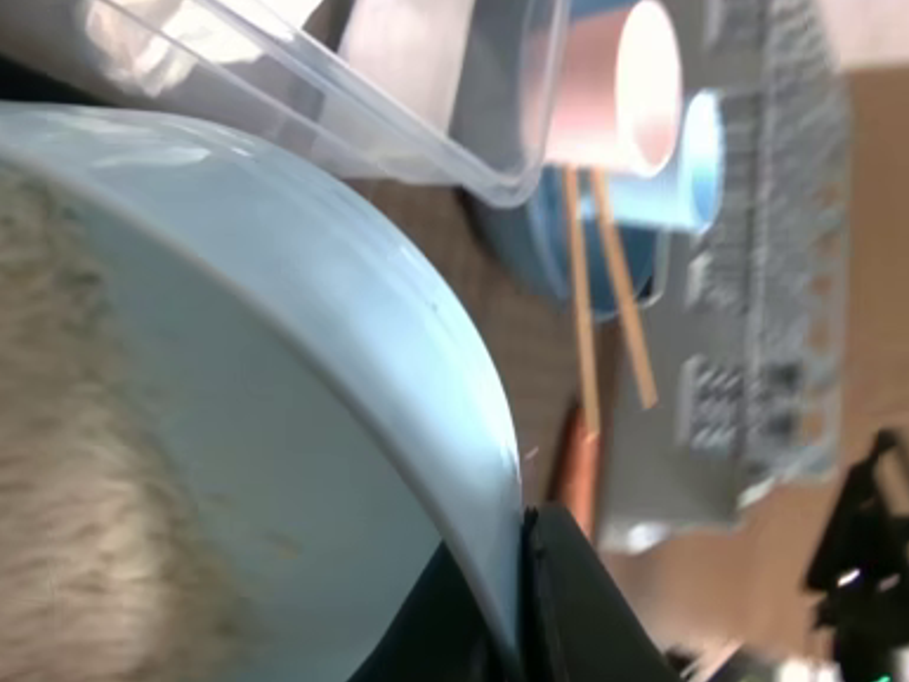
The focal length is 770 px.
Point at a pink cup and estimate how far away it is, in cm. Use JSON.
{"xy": [612, 133], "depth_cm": 32.6}
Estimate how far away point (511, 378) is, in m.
0.42
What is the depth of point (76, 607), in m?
0.13
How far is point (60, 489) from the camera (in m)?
0.13
